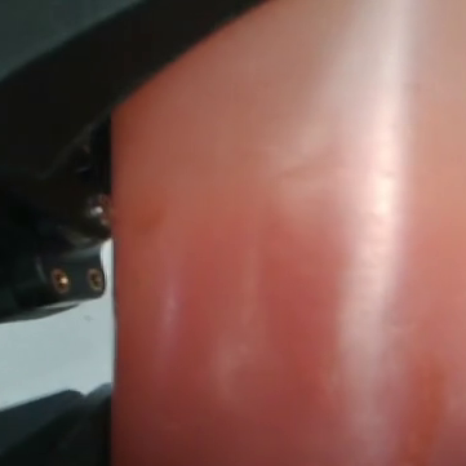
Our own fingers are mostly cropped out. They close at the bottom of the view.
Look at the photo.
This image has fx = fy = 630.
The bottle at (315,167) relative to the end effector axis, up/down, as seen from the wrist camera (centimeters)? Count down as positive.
-5.9
